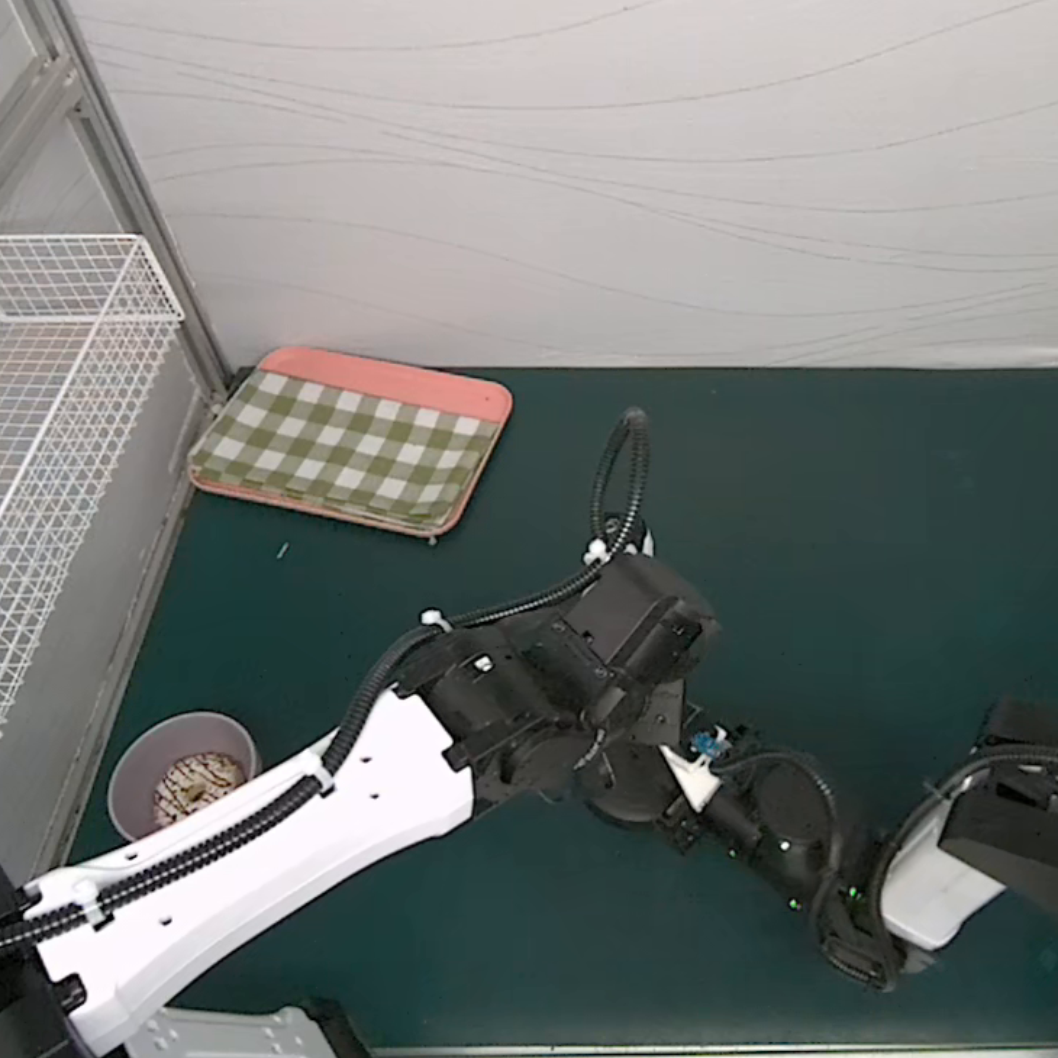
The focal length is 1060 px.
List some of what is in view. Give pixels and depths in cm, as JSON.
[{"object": "green white checkered cloth", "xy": [316, 445], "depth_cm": 116.2}, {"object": "pink plastic tray", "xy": [350, 374], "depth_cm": 123.2}]
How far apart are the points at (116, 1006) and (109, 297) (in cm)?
48.4
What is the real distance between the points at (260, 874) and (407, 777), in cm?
7.2
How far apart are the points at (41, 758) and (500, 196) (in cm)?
67.5
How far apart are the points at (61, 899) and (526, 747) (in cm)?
19.9
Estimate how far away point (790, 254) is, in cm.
116.6
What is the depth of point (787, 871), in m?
0.729
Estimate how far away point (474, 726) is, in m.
0.511
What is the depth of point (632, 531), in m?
0.584
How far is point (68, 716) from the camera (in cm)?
97.9
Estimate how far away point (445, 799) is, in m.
0.489
